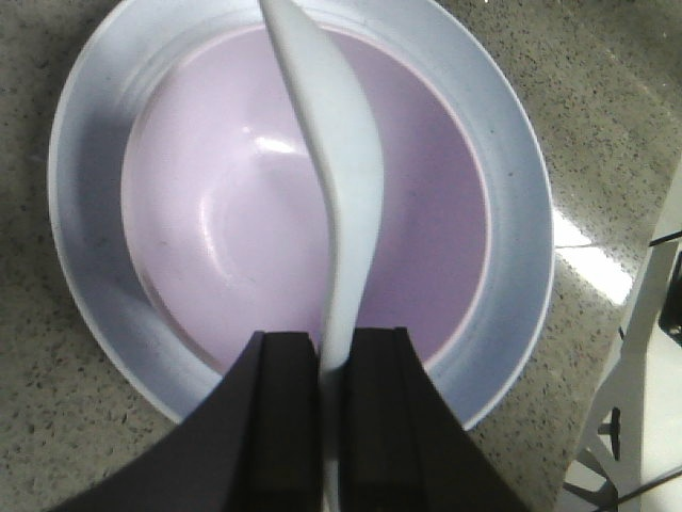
<question>Give the depth of the point at (572, 456) relative to the camera. (Unit: centimetres) A rough figure will do. Number only.</question>
<answer>28</answer>
<question>How far into the scene is the pale spoon at pixel (336, 181), counting from the camera, in centimetres? A rough figure will do. Number only.</question>
<answer>9</answer>
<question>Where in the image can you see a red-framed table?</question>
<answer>not visible</answer>
<question>Locate the light blue plate and estimate the distance from the camera (centimetres).</question>
<answer>(512, 213), 27 centimetres</answer>
<question>Is a lavender bowl in the frame? Yes or no?</question>
<answer>yes</answer>
